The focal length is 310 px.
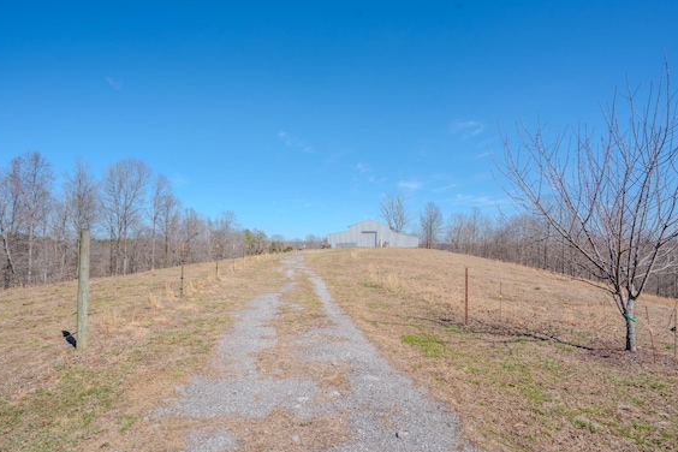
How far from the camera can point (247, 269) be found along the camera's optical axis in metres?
23.4

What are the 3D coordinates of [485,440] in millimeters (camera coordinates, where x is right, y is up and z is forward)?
(1483, -2182, 3006)

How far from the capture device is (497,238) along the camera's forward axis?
54486 millimetres

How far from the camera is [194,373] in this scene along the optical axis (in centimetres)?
494

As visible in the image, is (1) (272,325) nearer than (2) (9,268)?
Yes

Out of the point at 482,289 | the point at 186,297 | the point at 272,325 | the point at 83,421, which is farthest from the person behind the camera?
the point at 482,289

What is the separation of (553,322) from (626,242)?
3871 mm

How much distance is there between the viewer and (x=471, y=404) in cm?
379

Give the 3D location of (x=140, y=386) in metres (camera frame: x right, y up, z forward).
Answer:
(-2.81, -2.30, 4.43)

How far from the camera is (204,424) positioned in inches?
134

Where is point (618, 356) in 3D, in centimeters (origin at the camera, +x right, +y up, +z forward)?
(503, -236, 531)

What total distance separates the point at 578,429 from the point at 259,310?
328 inches

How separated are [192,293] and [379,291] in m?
7.74

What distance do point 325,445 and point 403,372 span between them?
7.55ft

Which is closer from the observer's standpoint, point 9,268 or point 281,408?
point 281,408

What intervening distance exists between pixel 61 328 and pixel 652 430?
36.4 ft

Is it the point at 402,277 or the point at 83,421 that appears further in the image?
the point at 402,277

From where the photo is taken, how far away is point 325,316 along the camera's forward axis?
29.5 feet

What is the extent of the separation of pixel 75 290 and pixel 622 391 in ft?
64.5

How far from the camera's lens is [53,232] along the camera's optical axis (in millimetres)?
30893

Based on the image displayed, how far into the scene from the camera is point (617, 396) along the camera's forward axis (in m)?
3.90

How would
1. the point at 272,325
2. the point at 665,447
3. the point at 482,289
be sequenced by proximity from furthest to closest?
1. the point at 482,289
2. the point at 272,325
3. the point at 665,447

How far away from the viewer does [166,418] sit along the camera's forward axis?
357cm
